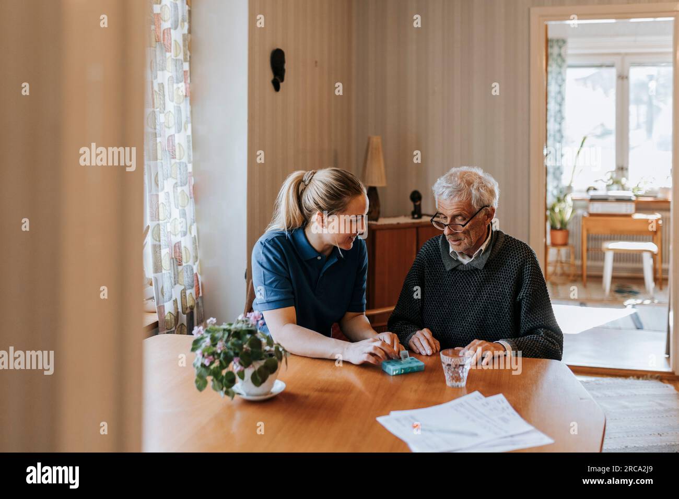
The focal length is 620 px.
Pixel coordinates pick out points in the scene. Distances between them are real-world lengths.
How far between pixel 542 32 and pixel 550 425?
3.55m

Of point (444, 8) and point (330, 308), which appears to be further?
point (444, 8)

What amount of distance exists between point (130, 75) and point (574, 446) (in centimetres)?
104

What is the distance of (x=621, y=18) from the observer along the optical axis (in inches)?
159

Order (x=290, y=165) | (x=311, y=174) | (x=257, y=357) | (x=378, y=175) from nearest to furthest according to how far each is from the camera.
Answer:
(x=257, y=357) → (x=311, y=174) → (x=290, y=165) → (x=378, y=175)

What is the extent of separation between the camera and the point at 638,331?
5.20 meters

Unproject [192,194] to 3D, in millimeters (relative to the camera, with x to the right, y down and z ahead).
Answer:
(-664, -249, 2797)

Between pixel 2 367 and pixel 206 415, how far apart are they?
868 mm

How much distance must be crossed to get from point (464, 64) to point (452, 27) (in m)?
0.27

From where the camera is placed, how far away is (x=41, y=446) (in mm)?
524

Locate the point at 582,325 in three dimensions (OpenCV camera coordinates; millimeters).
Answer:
(2109, 661, 5383)

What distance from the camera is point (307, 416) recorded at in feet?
4.36

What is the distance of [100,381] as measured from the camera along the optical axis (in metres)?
0.52

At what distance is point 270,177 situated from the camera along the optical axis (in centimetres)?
307

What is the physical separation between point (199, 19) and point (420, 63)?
2.00m

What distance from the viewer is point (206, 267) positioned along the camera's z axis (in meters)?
2.92

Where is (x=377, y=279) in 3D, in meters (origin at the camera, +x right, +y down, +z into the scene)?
(0.24, 0.19, 3.82)

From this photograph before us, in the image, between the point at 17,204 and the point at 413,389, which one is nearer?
the point at 17,204

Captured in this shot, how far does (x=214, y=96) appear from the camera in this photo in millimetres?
2820

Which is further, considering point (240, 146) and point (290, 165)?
point (290, 165)

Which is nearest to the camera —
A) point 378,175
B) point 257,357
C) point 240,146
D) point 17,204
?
point 17,204

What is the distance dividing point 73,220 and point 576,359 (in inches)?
171
